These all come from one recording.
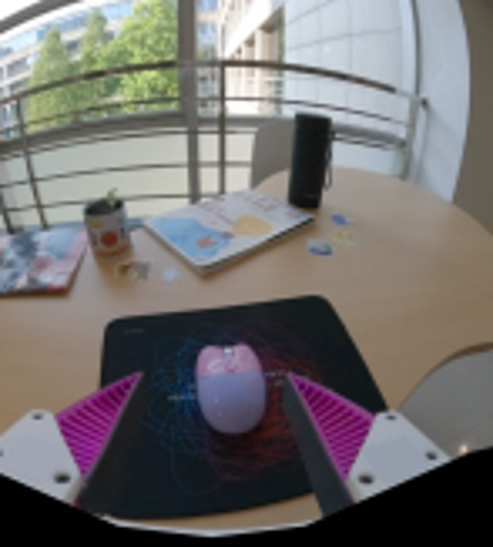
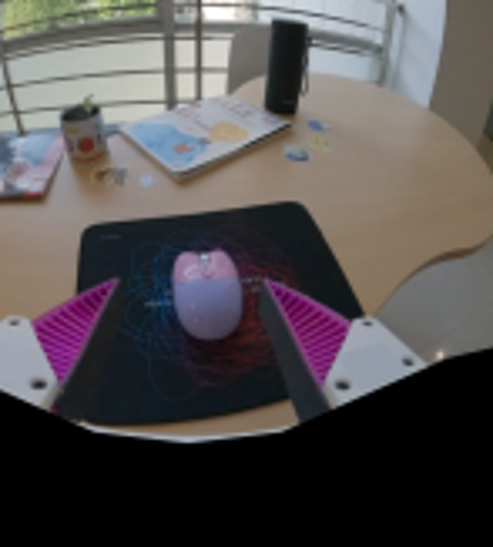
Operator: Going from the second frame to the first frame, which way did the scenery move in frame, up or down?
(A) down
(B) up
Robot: (A)
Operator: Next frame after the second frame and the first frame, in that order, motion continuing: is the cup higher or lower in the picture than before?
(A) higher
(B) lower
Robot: (B)
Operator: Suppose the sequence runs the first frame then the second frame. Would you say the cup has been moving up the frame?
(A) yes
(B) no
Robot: (A)
